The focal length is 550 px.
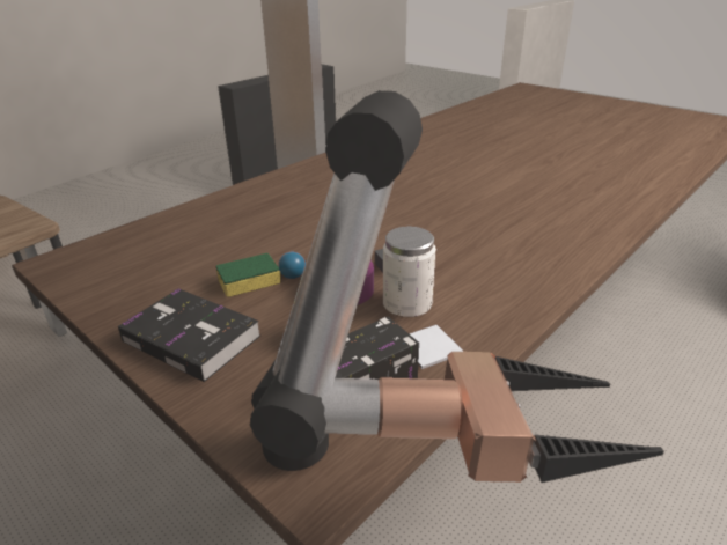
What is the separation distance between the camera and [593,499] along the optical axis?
1.36m

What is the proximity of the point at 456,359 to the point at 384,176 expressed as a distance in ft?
0.68

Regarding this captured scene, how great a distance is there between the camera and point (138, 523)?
1.32 meters

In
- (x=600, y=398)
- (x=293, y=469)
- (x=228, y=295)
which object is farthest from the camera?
(x=600, y=398)

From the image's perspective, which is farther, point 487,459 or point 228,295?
point 228,295

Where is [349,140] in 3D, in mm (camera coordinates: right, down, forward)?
(-11, -100, 415)

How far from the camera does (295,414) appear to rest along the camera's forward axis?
1.456 ft

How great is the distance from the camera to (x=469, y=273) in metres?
1.02

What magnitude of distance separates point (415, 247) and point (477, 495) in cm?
83.2

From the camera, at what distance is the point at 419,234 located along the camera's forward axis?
0.87 meters

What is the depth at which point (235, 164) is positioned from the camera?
2718 millimetres

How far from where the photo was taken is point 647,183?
1.37 meters

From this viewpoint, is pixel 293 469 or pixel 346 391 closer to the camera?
pixel 346 391

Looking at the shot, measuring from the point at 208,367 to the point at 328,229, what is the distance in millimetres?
429

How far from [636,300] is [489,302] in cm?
141.4

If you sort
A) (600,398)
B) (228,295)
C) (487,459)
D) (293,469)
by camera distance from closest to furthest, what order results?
(487,459) → (293,469) → (228,295) → (600,398)

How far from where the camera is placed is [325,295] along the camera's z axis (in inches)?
17.52

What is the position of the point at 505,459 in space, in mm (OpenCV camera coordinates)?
(114, 151, 440)

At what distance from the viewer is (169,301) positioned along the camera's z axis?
90.1 centimetres

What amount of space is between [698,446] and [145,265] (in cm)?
149.3

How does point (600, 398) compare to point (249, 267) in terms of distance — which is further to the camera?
point (600, 398)

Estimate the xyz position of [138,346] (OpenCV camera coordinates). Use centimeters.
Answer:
(-34.6, 11.4, 83.9)

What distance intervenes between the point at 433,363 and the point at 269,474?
11.29 inches
